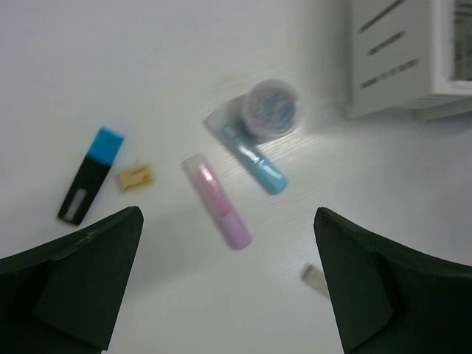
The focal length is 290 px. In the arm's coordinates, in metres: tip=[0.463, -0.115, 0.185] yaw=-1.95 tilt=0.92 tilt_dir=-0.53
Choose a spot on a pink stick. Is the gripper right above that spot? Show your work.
Pink stick: at (217, 200)
Where the gripper would land: (204, 199)
Gap right in the image ≈ 0.015 m
Gap up in the image ≈ -0.002 m
Image right, in the arm's axes = (cos(yaw), sin(yaw)) = (cos(-1.95), sin(-1.95)) = (-0.370, -0.929)
Image up, in the arm's axes = (-sin(yaw), cos(yaw)) = (0.929, -0.370)
Move = gap right * image right + gap up * image up = 0.015 * (-0.370, -0.929) + (-0.002) * (0.929, -0.370) = (-0.007, -0.013) m
Target = tip + move = (0.463, -0.115) + (-0.007, -0.013) = (0.456, -0.128) m
Length of the move = sqrt((-0.007)^2 + (-0.013)^2) = 0.015 m
Lined up (within 0.02 m)? 0.015 < 0.02, so yes
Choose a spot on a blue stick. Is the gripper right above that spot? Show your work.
Blue stick: at (254, 158)
Where the gripper would land: (204, 199)
Gap right in the image ≈ 0.055 m
Gap up in the image ≈ 0.045 m
Image right, in the arm's axes = (cos(yaw), sin(yaw)) = (cos(-1.95), sin(-1.95)) = (-0.370, -0.929)
Image up, in the arm's axes = (-sin(yaw), cos(yaw)) = (0.929, -0.370)
Move = gap right * image right + gap up * image up = 0.055 * (-0.370, -0.929) + 0.045 * (0.929, -0.370) = (0.021, -0.068) m
Target = tip + move = (0.463, -0.115) + (0.021, -0.068) = (0.484, -0.183) m
Length of the move = sqrt(0.021^2 + (-0.068)^2) = 0.071 m
Lined up (within 0.02 m)? 0.071 >= 0.02, so no
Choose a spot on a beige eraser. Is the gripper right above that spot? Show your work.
Beige eraser: at (136, 178)
Where the gripper would land: (204, 199)
Gap right in the image ≈ -0.072 m
Gap up in the image ≈ 0.023 m
Image right, in the arm's axes = (cos(yaw), sin(yaw)) = (cos(-1.95), sin(-1.95)) = (-0.370, -0.929)
Image up, in the arm's axes = (-sin(yaw), cos(yaw)) = (0.929, -0.370)
Move = gap right * image right + gap up * image up = -0.072 * (-0.370, -0.929) + 0.023 * (0.929, -0.370) = (0.048, 0.058) m
Target = tip + move = (0.463, -0.115) + (0.048, 0.058) = (0.511, -0.057) m
Length of the move = sqrt(0.048^2 + 0.058^2) = 0.075 m
Lined up (within 0.02 m)? 0.075 >= 0.02, so no
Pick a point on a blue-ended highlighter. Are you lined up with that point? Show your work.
Blue-ended highlighter: at (90, 175)
Where the gripper would land: (204, 199)
Gap right in the image ≈ -0.117 m
Gap up in the image ≈ 0.026 m
Image right, in the arm's axes = (cos(yaw), sin(yaw)) = (cos(-1.95), sin(-1.95)) = (-0.370, -0.929)
Image up, in the arm's axes = (-sin(yaw), cos(yaw)) = (0.929, -0.370)
Move = gap right * image right + gap up * image up = -0.117 * (-0.370, -0.929) + 0.026 * (0.929, -0.370) = (0.067, 0.099) m
Target = tip + move = (0.463, -0.115) + (0.067, 0.099) = (0.530, -0.016) m
Length of the move = sqrt(0.067^2 + 0.099^2) = 0.120 m
Lined up (within 0.02 m)? 0.120 >= 0.02, so no
